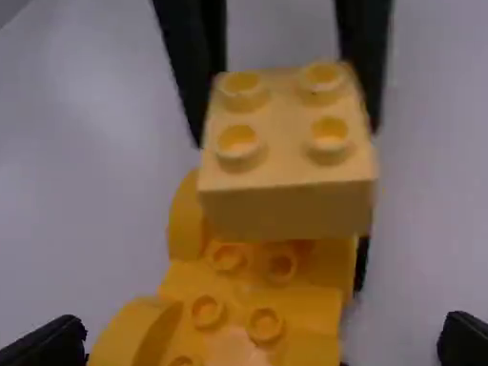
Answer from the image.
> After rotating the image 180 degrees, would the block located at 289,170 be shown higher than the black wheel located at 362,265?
no
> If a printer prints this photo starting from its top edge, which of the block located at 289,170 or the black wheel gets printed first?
the block
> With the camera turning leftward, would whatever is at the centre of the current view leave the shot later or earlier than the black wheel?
later
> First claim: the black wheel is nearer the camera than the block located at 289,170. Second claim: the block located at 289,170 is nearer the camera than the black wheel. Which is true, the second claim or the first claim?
the second claim
